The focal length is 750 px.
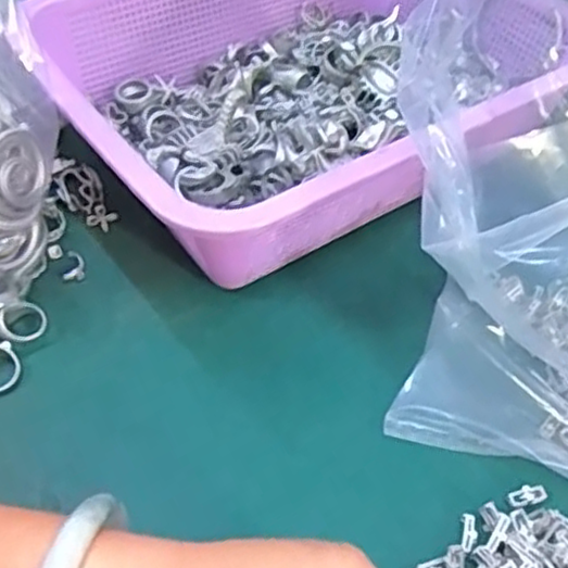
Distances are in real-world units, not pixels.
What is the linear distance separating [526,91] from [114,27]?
0.802 ft

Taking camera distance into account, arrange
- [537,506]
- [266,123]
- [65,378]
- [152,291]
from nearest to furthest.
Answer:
[537,506], [65,378], [152,291], [266,123]

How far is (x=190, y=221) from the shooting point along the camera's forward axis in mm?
312

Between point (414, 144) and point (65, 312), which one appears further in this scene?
point (65, 312)

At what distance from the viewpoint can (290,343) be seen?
37.5cm

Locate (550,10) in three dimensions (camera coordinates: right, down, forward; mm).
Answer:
(165, -170, 455)

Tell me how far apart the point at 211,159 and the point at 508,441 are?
0.21 meters

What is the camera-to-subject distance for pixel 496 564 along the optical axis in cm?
29.2

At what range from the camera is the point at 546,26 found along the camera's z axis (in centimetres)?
46.0

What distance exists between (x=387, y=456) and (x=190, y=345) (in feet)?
0.36

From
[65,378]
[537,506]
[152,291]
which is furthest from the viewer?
[152,291]

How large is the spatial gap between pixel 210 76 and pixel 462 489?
302 millimetres

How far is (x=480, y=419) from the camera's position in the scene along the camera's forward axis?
0.34 m

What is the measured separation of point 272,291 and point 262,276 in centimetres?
1.0

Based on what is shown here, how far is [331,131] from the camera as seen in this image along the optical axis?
16.30 inches

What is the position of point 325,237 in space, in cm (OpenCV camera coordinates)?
(2.2, -2.5, 40.2)

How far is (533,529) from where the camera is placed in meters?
0.31

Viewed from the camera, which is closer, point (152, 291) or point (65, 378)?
point (65, 378)

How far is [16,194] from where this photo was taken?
0.35 meters

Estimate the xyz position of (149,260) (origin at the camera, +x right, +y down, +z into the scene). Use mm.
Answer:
(-73, -13, 409)

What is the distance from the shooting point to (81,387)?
0.35m

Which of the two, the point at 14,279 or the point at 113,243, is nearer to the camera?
the point at 14,279

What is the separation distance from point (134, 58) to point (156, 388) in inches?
8.82
